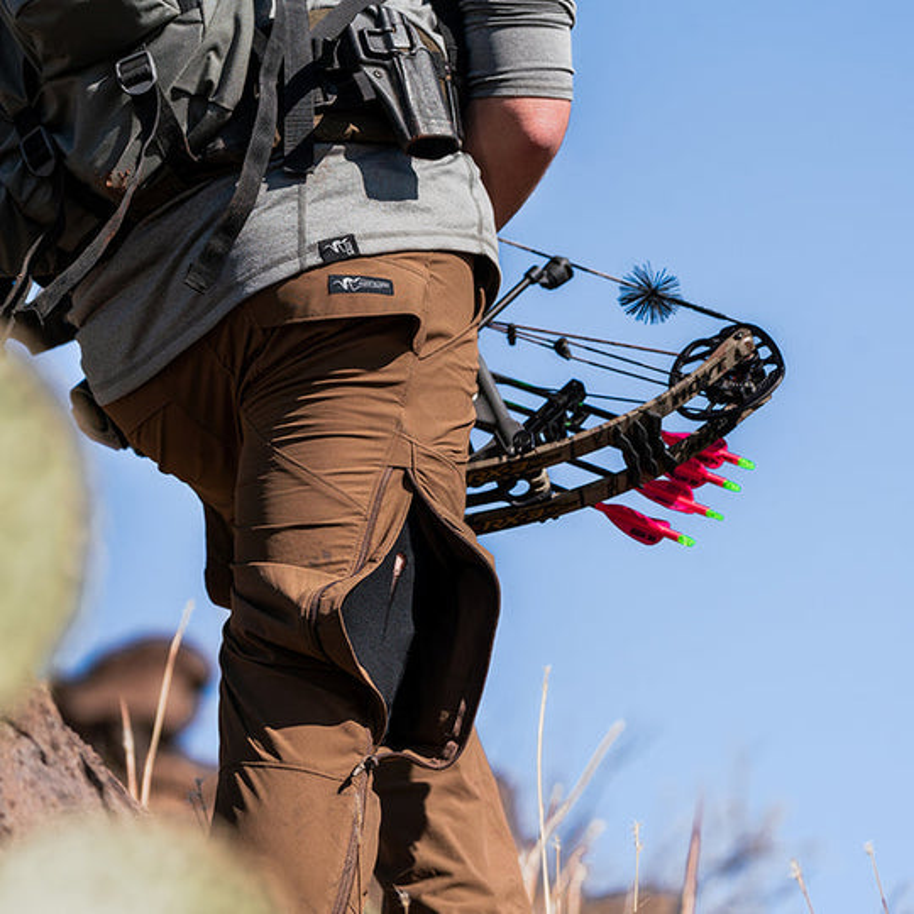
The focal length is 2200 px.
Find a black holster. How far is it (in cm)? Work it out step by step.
Pixel: (405, 82)
Endpoints: (363, 14), (449, 154)
Size in pixels = sqrt((449 - 363)^2 + (154 - 14)^2) = 164 px
Physical size: about 18.5 cm
Distance = focal length * physical size / size in pixels = 2200 * 18.5 / 164 = 248.2 cm
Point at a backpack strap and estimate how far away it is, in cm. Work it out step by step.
Pixel: (149, 132)
Endpoints: (44, 319), (153, 61)
Size in pixels = sqrt((153 - 44)^2 + (319 - 61)^2) = 280 px
Physical size: about 30.3 cm
Distance = focal length * physical size / size in pixels = 2200 * 30.3 / 280 = 238.1 cm
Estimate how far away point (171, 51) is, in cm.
240.9
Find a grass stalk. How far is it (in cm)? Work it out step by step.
Pixel: (163, 704)
Endpoints: (141, 804), (190, 600)
Size in pixels = sqrt((190 - 141)^2 + (804 - 600)^2) = 210 px
Physical size: about 25.9 cm
Distance = focal length * physical size / size in pixels = 2200 * 25.9 / 210 = 271.3 cm
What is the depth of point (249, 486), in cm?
237.0
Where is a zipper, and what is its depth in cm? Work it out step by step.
Pixel: (361, 549)
Endpoints: (312, 622), (391, 469)
Size in pixels = sqrt((391 - 312)^2 + (622 - 469)^2) = 172 px
Physical size: about 17.9 cm
Distance = focal length * physical size / size in pixels = 2200 * 17.9 / 172 = 229.0 cm
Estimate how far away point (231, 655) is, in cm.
234.6
